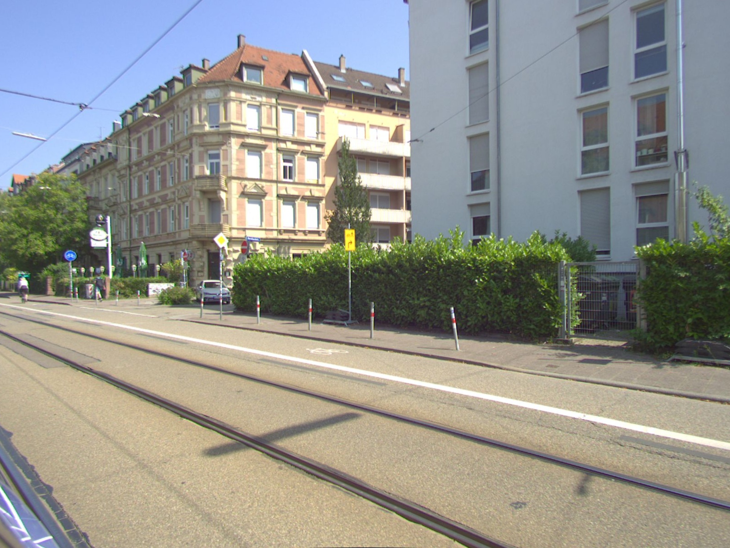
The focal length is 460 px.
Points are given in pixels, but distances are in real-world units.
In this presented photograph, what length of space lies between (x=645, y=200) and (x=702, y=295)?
7.09 meters

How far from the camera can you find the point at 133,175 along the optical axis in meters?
42.5

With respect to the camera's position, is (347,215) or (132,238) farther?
(132,238)

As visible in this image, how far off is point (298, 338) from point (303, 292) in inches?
149

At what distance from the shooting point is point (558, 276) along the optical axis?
10085 mm

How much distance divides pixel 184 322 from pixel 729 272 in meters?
16.8

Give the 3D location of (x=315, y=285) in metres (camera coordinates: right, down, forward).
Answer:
(-1.69, 0.38, 15.45)

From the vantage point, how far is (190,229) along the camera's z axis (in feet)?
109

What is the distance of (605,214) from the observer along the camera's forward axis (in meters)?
14.8

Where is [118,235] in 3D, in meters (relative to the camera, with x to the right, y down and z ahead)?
(-24.61, -3.72, 45.56)

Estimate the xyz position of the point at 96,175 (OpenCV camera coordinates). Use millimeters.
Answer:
(-29095, -10409, 49564)

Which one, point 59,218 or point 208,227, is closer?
point 208,227

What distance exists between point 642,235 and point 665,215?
2.77ft

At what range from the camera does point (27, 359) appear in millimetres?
9176

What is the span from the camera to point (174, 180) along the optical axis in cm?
3659

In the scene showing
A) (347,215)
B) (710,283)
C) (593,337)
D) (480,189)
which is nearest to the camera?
(710,283)

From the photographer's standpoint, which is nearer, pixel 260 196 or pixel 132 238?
pixel 260 196

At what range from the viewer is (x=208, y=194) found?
3376cm

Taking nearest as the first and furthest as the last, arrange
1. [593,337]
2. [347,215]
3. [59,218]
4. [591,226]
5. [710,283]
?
[710,283]
[593,337]
[591,226]
[347,215]
[59,218]

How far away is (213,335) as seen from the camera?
1371cm

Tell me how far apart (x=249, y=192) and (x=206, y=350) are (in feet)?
84.9

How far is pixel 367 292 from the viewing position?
45.5ft

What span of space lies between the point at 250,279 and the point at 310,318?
20.4 ft
